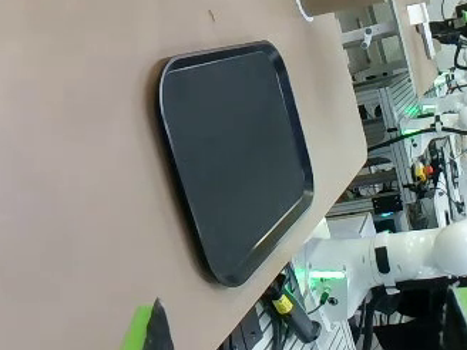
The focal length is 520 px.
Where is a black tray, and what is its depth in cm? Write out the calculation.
Position in the image: (232, 134)
Edge pixels: (210, 51), (266, 258)
Apparent span = sqrt((266 - 210)**2 + (258 - 51)**2) = 214 px
Real span ~ 26.4 cm
Distance from the camera = focal length * real span / apparent span = 520 * 26.4 / 214 = 64.1 cm
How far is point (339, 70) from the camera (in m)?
1.120
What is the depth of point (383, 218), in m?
2.801
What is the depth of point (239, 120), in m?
0.658
